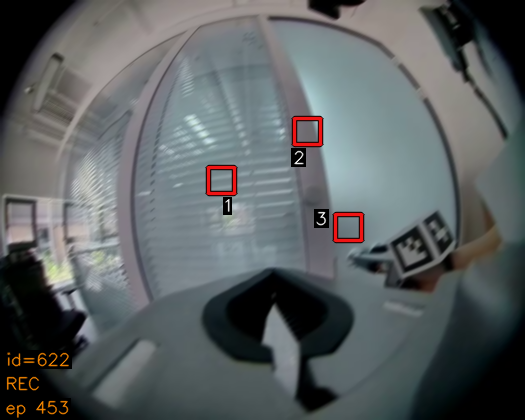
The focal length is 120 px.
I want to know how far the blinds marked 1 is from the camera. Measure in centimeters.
21.5
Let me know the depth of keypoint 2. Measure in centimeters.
20.3
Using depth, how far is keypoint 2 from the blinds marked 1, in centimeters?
18.6
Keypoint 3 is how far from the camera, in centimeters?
22.0
